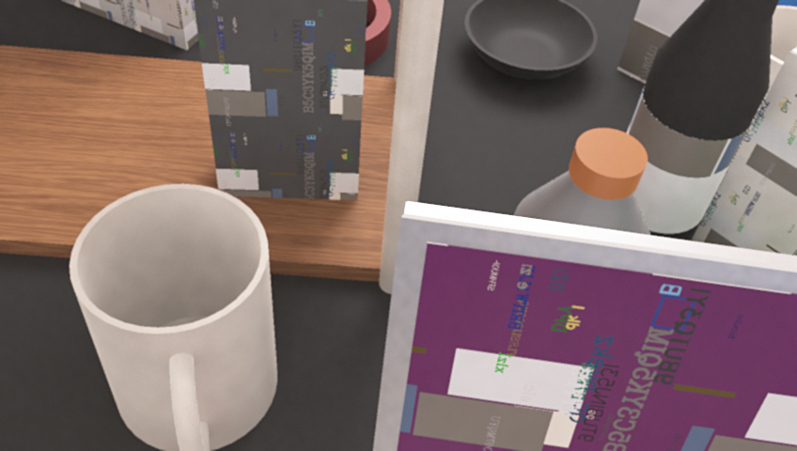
The range from the camera to the bowl near column 530, row 36 is 26.6 in.
Measured from the camera, the mug near column 174, row 283 is 17.6 in away.
The distance of the mug near column 174, row 283 from the bowl near column 530, row 36 is about 14.7 in.
The camera's distance to the spot at column 562, row 202 is greater than its distance to the spot at column 429, row 408 by 2.3 in.
